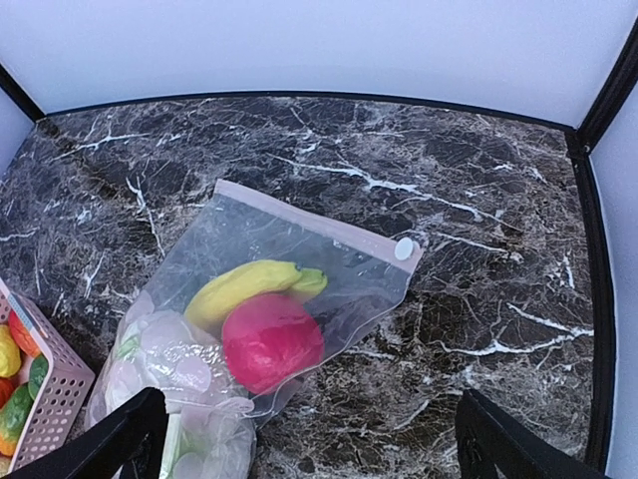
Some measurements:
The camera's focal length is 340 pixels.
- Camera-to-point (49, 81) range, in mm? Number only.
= 554
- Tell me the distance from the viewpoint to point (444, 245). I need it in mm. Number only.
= 351
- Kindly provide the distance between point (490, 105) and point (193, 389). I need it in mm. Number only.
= 519
